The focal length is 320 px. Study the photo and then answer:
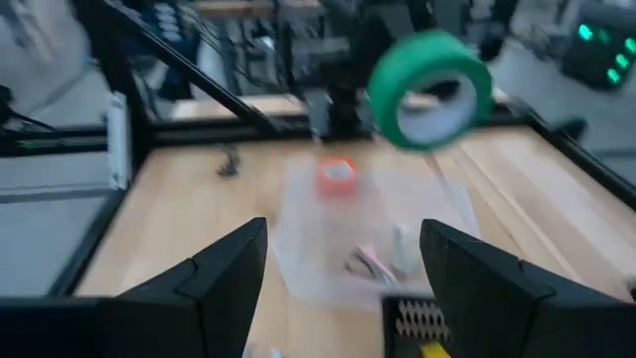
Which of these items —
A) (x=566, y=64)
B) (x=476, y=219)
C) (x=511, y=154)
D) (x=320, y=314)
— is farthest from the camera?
(x=566, y=64)

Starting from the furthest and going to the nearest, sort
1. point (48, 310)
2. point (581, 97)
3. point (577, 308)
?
1. point (581, 97)
2. point (577, 308)
3. point (48, 310)

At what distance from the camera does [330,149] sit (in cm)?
57.1

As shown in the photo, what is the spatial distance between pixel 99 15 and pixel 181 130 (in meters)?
0.21

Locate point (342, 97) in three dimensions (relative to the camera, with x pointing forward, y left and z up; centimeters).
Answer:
(55.9, -4.5, 13.8)

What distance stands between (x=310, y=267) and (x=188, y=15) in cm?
175.5

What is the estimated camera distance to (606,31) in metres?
2.64

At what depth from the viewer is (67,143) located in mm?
565

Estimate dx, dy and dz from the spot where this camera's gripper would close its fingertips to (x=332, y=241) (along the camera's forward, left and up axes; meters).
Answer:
(0.298, -0.010, -0.061)

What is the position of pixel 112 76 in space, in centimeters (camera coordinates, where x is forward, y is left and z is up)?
(49.0, 31.2, 15.5)

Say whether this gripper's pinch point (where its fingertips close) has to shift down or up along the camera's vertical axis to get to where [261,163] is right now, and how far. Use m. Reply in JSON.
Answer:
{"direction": "up", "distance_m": 0.042}

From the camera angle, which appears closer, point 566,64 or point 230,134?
point 230,134

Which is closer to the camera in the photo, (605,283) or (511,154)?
(605,283)

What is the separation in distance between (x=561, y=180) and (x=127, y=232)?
637 millimetres

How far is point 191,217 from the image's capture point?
17.46 inches

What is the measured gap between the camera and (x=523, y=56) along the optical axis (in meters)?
3.30

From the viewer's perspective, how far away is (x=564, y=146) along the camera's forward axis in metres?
0.55

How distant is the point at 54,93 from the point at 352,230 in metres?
3.26

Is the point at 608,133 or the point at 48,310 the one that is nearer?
the point at 48,310

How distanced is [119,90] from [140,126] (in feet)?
0.21

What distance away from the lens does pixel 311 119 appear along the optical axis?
60.1 cm

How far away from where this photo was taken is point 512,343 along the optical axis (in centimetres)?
6.5

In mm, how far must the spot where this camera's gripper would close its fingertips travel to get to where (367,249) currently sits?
266

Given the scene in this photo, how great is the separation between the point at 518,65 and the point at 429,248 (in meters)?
3.74

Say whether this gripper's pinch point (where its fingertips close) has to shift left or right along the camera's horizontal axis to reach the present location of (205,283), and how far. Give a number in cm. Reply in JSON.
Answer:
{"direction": "left", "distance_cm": 3.2}

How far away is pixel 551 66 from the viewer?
3.08 m

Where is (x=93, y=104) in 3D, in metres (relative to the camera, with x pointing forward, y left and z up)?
(2.525, 1.756, 0.573)
